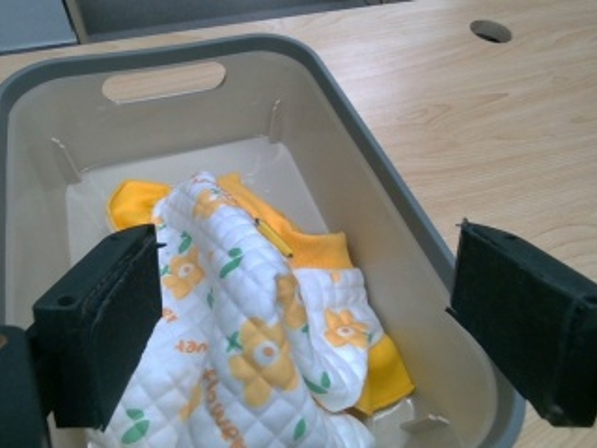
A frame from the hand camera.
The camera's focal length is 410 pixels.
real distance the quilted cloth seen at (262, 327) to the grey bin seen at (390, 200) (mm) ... 104
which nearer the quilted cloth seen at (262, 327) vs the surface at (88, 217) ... quilted cloth seen at (262, 327)
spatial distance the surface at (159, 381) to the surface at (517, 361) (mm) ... 143
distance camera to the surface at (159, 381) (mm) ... 171
